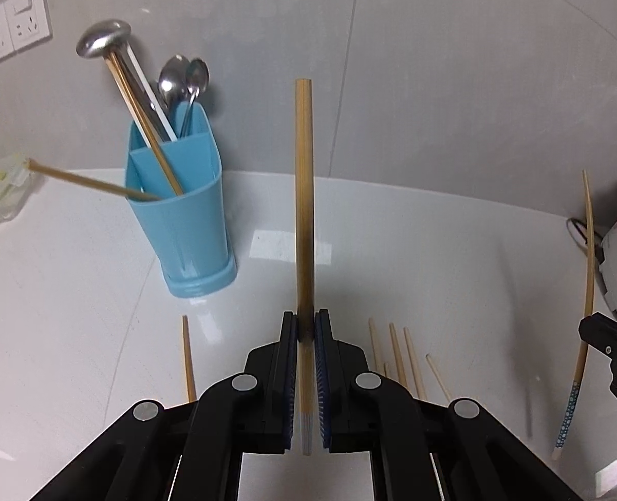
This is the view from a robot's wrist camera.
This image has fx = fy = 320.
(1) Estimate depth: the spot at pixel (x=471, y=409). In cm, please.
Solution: 6.2 cm.
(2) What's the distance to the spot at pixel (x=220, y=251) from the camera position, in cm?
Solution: Maybe 28.5 cm.
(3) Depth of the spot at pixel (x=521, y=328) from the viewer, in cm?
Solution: 30.7 cm or so.
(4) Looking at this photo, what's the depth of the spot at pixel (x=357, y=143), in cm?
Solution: Roughly 38.4 cm from the viewpoint.
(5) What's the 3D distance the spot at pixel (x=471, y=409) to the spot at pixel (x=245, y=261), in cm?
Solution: Estimated: 29.9 cm.
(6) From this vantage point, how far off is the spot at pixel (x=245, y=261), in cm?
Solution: Around 33.9 cm.
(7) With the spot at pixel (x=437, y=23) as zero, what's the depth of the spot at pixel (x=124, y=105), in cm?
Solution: 8.7 cm behind.
